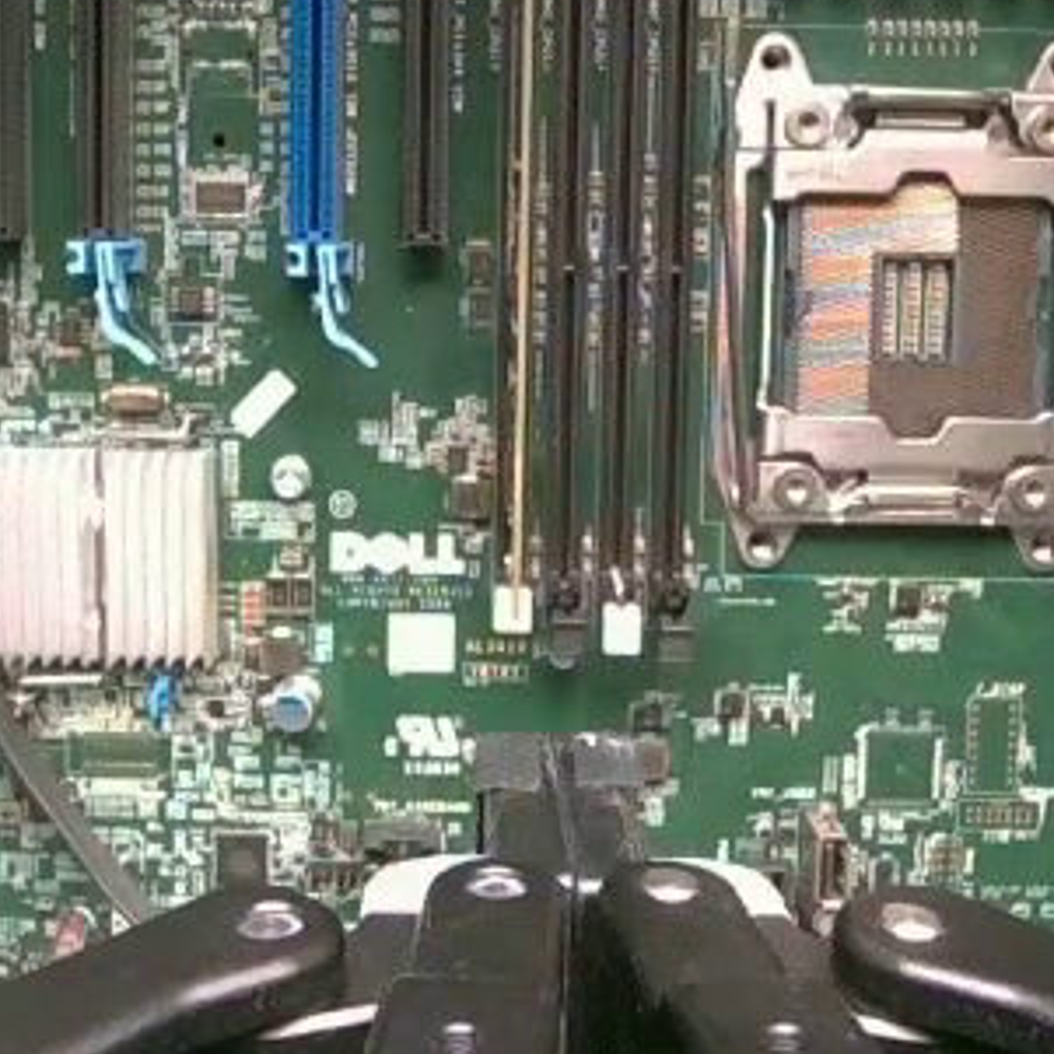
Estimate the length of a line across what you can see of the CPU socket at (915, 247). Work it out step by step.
Actual size ≈ 8.2 cm
Endpoints: (911, 522), (918, 91)
Size in pixels = √((918 − 911)² + (522 − 91)²) = 431 px
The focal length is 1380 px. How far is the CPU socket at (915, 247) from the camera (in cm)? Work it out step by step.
Depth = focal length × actual size / size in pixels = 1380 × 8.2 / 431 = 26.3 cm
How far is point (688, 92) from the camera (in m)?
0.260
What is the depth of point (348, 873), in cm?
27.4
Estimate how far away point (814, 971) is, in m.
0.101
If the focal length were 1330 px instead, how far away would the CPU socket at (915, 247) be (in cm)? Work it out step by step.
Depth = focal length × actual size / size in pixels = 1330 × 8.2 / 431 = 25.3 cm
